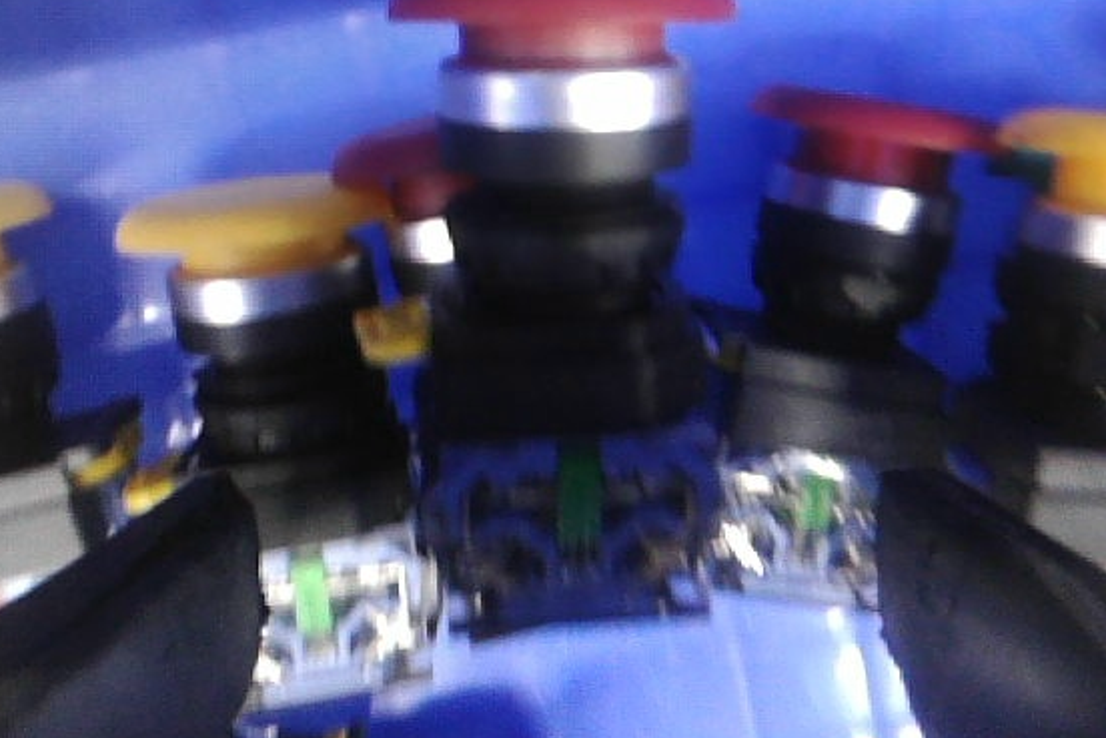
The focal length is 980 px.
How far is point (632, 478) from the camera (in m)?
0.119
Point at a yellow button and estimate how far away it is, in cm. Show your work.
Position in the image: (275, 223)
Edge pixels: (117, 241), (387, 211)
Span in pixels = √((387 - 117)² + (241 - 211)²) = 272 px
Physical span ≈ 3.7 cm
Distance from the camera = focal length · physical span / span in pixels = 980 · 3.7 / 272 = 13.3 cm
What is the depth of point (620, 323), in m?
0.112
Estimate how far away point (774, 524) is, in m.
0.154
